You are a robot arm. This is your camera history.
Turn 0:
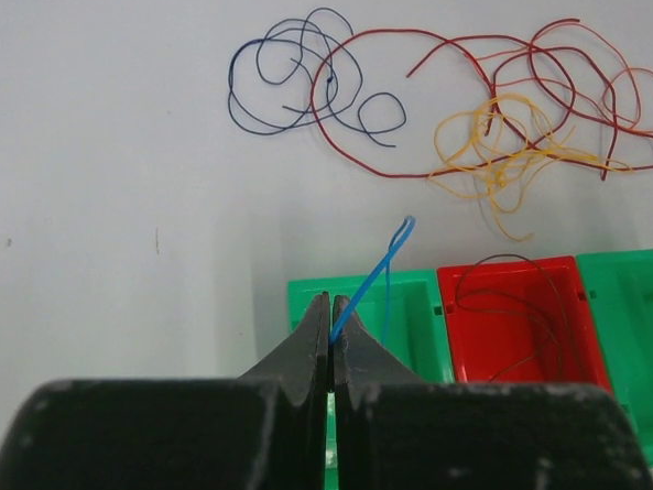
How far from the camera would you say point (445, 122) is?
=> 48.0 centimetres
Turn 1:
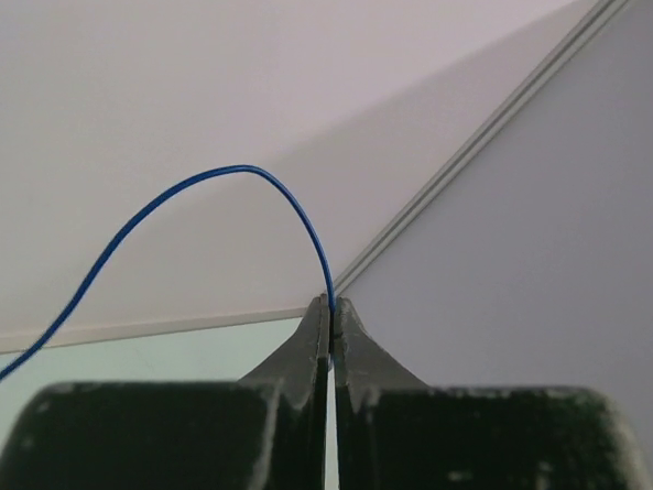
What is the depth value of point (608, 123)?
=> 72.4 centimetres
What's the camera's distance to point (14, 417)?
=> 54.9 centimetres
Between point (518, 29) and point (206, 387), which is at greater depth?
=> point (518, 29)
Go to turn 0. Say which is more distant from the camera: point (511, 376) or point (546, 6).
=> point (546, 6)
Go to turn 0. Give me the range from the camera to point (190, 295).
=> 40.7 centimetres
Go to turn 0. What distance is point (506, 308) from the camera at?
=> 40.9 centimetres
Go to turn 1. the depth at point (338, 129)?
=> 63.5 centimetres
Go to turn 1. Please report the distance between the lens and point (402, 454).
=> 3.1 centimetres
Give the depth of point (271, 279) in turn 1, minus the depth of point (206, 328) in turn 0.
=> 48.2 centimetres
